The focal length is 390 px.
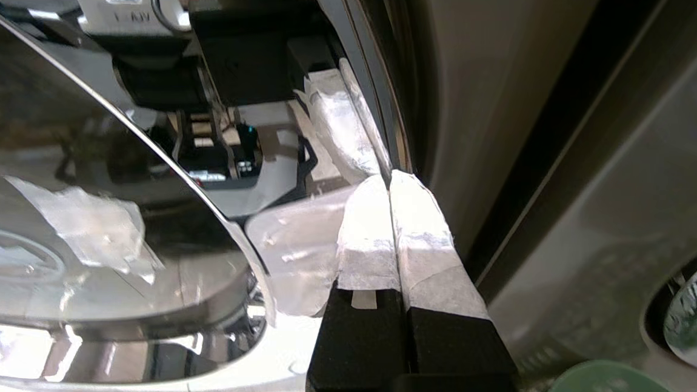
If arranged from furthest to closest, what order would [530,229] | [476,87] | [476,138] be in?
1. [530,229]
2. [476,138]
3. [476,87]

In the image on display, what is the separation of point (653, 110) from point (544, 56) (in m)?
0.050

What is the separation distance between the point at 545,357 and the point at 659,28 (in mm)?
358

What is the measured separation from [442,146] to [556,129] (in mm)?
59

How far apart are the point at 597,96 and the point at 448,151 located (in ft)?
0.238

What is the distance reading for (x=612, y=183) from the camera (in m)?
0.200

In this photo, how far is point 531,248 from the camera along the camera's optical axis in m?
0.265

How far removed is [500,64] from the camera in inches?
6.96

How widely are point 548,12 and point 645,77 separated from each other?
4.7 cm

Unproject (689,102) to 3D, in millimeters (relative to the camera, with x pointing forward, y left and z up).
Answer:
(156, -137, 38)

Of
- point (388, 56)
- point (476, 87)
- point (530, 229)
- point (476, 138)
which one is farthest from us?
point (530, 229)

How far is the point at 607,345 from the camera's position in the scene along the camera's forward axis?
0.355 m

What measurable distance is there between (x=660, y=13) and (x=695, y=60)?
22mm

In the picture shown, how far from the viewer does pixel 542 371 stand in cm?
43.2

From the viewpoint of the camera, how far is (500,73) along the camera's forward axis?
181 mm

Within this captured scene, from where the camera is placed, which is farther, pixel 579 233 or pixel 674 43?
pixel 579 233

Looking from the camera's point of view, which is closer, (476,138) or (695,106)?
(695,106)

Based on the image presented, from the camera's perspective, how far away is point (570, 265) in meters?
0.263

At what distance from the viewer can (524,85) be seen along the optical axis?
7.57 inches

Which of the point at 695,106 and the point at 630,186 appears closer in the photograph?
the point at 695,106

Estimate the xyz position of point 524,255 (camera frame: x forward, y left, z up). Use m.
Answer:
(0.275, -0.124, -0.042)

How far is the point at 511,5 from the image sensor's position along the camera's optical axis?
0.151 meters

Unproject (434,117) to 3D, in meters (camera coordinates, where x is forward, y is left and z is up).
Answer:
(0.186, -0.041, 0.037)
